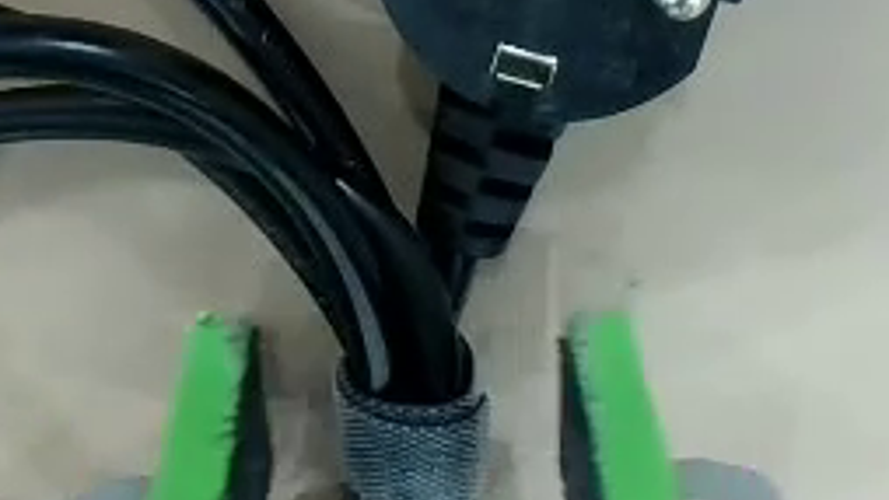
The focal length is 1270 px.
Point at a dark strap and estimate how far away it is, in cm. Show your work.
Pixel: (411, 449)
Endpoints: (342, 444), (482, 455)
Apparent size = sqrt((482 - 342)^2 + (455 - 444)^2) = 140 px
Physical size ≈ 1.6 cm
Depth = focal length * physical size / apparent size = 1270 * 1.6 / 140 = 14.5 cm
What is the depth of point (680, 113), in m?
0.154
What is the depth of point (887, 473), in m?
0.177
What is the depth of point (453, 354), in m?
0.147
